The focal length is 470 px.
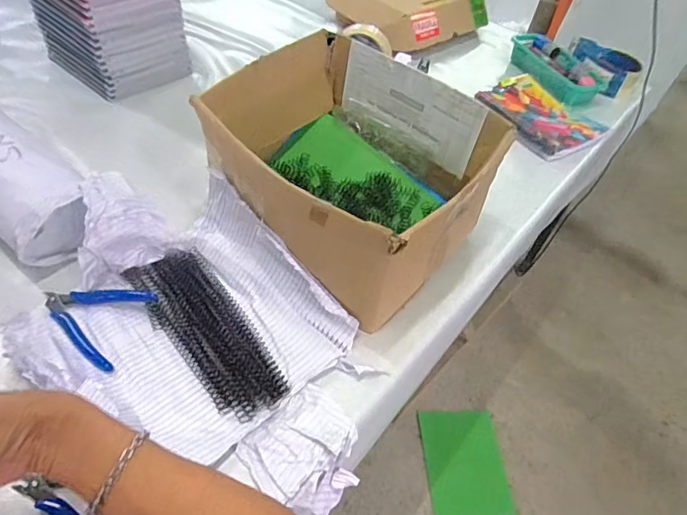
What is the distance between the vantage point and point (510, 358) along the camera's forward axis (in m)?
1.465

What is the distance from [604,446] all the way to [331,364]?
1.155 meters

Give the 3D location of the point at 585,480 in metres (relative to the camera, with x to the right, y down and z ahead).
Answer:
(0.629, 0.580, 1.232)

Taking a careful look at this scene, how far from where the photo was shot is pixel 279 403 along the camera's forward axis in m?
0.451

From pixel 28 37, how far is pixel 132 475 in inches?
37.71

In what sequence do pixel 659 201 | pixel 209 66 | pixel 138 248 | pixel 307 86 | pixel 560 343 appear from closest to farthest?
pixel 138 248 → pixel 307 86 → pixel 209 66 → pixel 560 343 → pixel 659 201

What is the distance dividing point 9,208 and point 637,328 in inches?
68.68

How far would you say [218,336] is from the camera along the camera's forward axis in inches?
19.46

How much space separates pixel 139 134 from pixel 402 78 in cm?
41.6

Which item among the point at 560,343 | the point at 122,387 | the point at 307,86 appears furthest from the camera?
the point at 560,343

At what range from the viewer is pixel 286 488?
0.400 m

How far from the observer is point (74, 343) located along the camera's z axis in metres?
0.471

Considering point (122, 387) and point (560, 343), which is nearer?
point (122, 387)

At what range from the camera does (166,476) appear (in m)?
0.302

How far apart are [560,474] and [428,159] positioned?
1.039 metres

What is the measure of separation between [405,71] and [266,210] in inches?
10.11

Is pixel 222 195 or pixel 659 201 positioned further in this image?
pixel 659 201

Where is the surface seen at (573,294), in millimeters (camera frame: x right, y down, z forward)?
(802, 127, 1654)

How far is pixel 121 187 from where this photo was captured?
20.45 inches

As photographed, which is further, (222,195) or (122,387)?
(222,195)

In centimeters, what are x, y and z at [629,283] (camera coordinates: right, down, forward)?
(101.1, 9.3, 167.6)

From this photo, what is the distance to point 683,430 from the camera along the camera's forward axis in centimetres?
134.4

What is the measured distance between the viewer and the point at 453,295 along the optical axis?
57.6 cm
